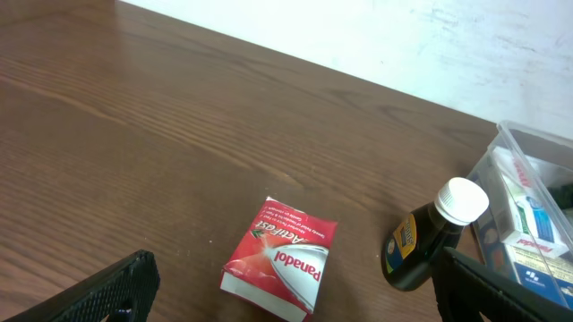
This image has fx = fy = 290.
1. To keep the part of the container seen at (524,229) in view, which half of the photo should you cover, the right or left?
left
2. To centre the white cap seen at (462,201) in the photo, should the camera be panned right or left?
right
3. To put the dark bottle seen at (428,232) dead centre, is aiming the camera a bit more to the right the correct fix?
yes
